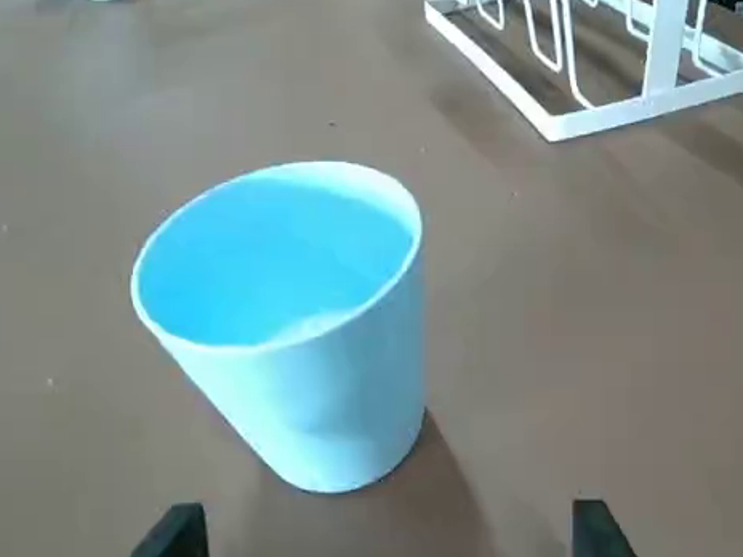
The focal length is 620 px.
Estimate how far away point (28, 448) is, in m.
0.229
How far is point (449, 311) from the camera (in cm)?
25.5
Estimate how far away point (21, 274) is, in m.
0.312
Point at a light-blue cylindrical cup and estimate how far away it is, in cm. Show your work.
Position in the image: (279, 288)
Edge pixels: (275, 167), (280, 476)
Size in pixels = sqrt((280 - 275)^2 + (476 - 167)^2) = 309 px
True size: about 9.8 cm
Distance from the camera = focal length * true size / size in pixels = 620 * 9.8 / 309 = 19.7 cm
